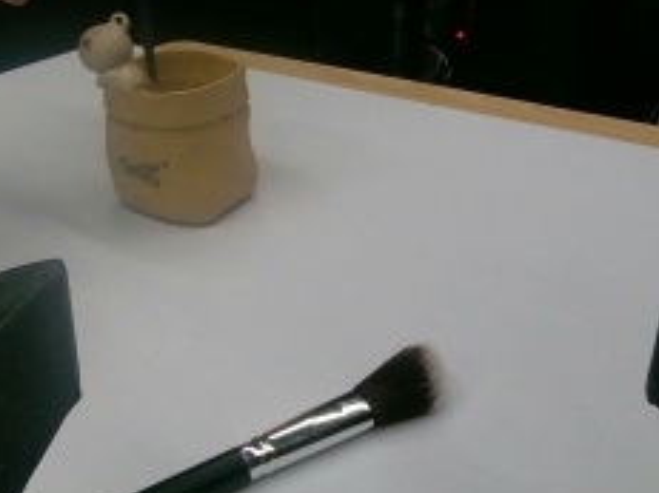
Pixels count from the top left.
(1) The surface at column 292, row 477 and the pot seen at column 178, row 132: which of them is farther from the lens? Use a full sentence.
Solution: Between the surface at column 292, row 477 and the pot seen at column 178, row 132, the object deeper in the scene is the pot seen at column 178, row 132.
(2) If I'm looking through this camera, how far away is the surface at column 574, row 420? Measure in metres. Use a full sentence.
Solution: The z-distance from the camera to the surface at column 574, row 420 is 0.221 metres.
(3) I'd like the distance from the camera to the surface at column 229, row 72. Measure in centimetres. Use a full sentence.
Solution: Looking through the camera, the surface at column 229, row 72 is about 34.4 centimetres away.
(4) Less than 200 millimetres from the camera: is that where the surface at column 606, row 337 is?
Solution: No
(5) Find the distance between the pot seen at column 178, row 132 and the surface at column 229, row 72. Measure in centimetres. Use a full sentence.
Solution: Measured in 3D, the distance from the pot seen at column 178, row 132 to the surface at column 229, row 72 is 5.7 centimetres.
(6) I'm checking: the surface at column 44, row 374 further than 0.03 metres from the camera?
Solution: Yes
